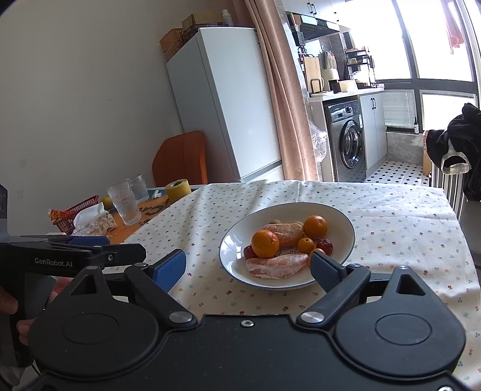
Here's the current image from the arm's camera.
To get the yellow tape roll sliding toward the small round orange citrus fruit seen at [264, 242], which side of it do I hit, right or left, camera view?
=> left
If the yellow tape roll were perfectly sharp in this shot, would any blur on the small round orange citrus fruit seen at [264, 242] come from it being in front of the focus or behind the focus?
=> in front of the focus
